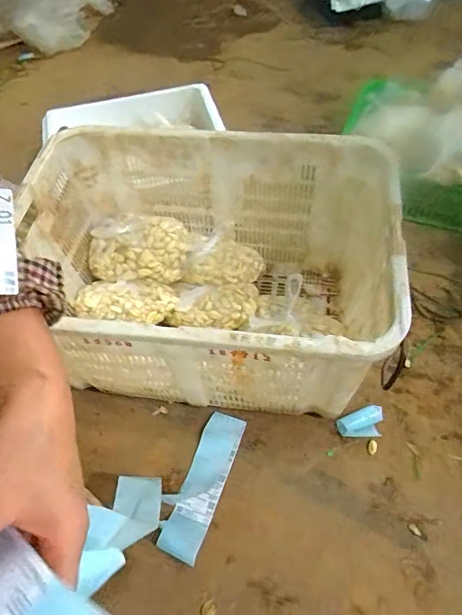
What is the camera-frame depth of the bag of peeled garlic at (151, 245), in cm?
106.2
